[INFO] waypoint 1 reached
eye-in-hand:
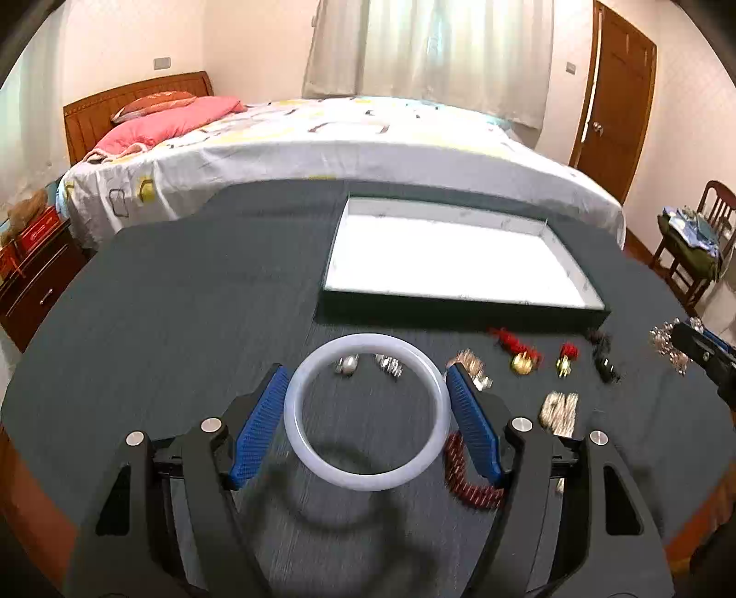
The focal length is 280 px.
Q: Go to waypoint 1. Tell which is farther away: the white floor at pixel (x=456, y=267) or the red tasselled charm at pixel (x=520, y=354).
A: white floor
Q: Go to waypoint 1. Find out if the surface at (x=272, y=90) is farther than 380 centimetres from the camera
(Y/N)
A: N.
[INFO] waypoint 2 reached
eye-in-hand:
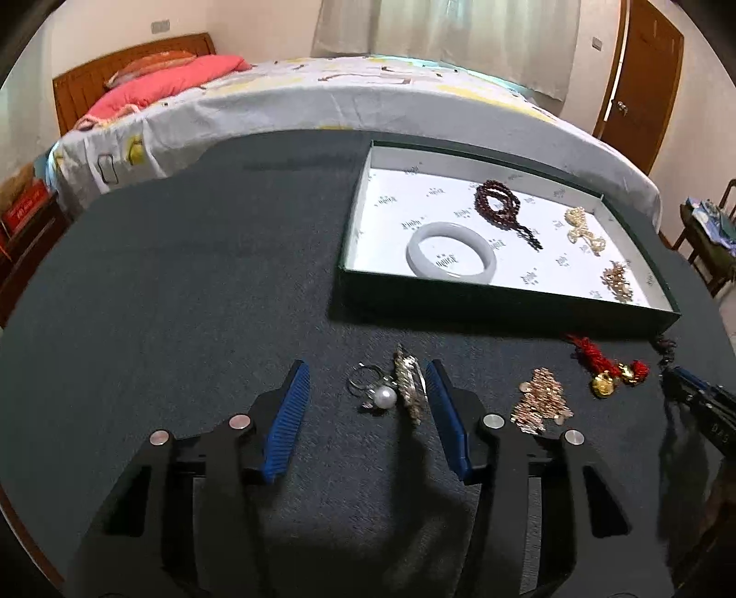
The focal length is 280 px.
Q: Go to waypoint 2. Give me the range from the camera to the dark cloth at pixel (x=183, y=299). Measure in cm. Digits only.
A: 17.2
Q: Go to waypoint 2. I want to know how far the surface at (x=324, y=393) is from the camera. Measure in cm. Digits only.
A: 14.0
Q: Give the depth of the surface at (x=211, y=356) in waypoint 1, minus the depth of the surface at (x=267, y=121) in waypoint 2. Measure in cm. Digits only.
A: -23.8
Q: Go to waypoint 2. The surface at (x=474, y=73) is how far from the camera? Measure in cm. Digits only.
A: 125.1
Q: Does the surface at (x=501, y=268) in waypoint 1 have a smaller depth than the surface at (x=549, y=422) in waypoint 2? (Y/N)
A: N.
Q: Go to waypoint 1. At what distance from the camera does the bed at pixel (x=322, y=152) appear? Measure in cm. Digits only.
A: 56.5
